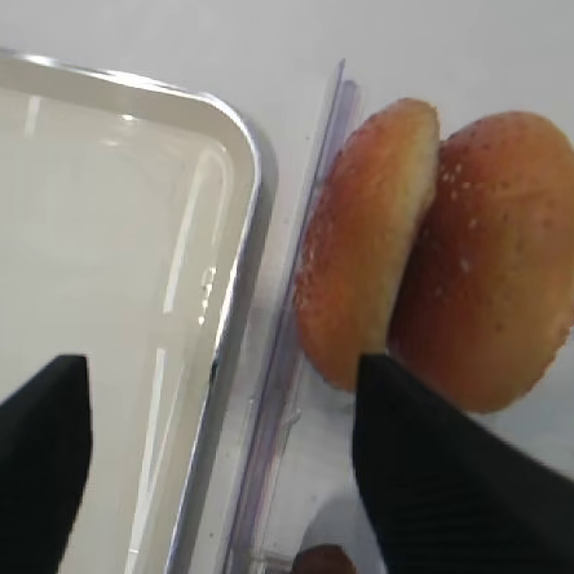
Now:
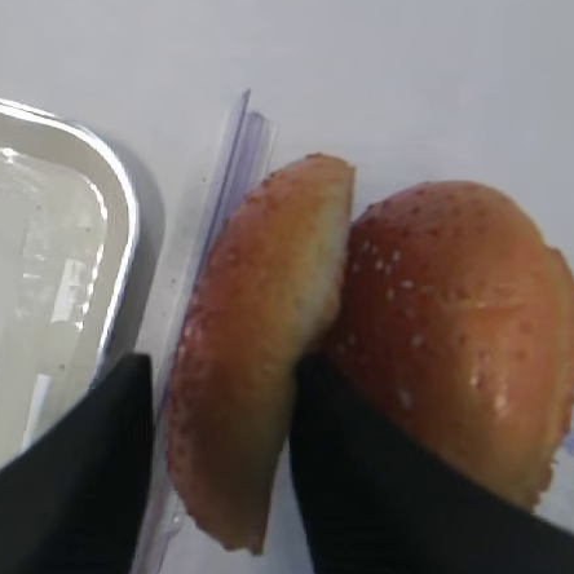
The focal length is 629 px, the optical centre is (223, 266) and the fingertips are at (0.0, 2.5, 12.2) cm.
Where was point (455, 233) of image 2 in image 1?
[502, 144]
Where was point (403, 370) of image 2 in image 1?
[463, 246]
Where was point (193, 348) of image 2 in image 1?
[326, 237]
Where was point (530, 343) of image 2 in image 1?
[555, 214]
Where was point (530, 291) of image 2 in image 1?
[555, 179]
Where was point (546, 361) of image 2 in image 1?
[568, 227]
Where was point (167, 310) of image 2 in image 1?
[281, 248]
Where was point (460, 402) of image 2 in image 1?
[505, 261]
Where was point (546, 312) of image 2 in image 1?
[567, 193]
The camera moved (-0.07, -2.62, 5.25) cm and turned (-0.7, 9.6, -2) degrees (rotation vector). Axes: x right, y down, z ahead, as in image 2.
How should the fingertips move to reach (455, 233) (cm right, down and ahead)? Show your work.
In image 1: (502, 144)
Lens distortion: small
Corrected for the turn = (502, 144) rotated by (0.7, -9.6, 2) degrees = (388, 151)
Parallax in y = 151 - 233 = -82 px
Pixels from centre = 151 - 266 = -115 px
Depth = (focal length · move down - pixels from centre · move ahead) / parallax = (629 · (-2.62) - (-115) · 5.25) / (-82) = (-1647.98 - (-603.75)) / (-82) = -1044.23 / (-82) = 12.7 cm
Right of the camera = (x - centre x) · depth / focal length = (455 - 223) · 12.7 / 629 = 4.7 cm
Down from the camera = (y - centre y) · depth / focal length = (233 - 266) · 12.7 / 629 = -0.7 cm
From the fingertips = (right, down, depth) - fingertips = (4.7, -0.7, 12.7) - (0.0, 2.5, 12.2) = (4.7, -3.2, 0.5) cm
Is that point where the fingertips would close? no
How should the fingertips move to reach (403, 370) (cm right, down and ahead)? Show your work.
In image 1: (463, 246)
Lens distortion: small
Corrected for the turn = (463, 246) rotated by (0.7, -9.6, 2) degrees = (349, 246)
Parallax in y = 246 - 370 = -124 px
Pixels from centre = 246 - 266 = -20 px
Depth = (focal length · move down - pixels from centre · move ahead) / parallax = (629 · (-2.62) - (-20) · 5.25) / (-124) = (-1647.98 - (-105)) / (-124) = -1542.98 / (-124) = 12.4 cm
Right of the camera = (x - centre x) · depth / focal length = (403 - 223) · 12.4 / 629 = 3.5 cm
Down from the camera = (y - centre y) · depth / focal length = (370 - 266) · 12.4 / 629 = 2.1 cm
From the fingertips = (right, down, depth) - fingertips = (3.5, 2.1, 12.4) - (0.0, 2.5, 12.2) = (3.5, -0.4, 0.2) cm
Is that point where the fingertips would close? maybe
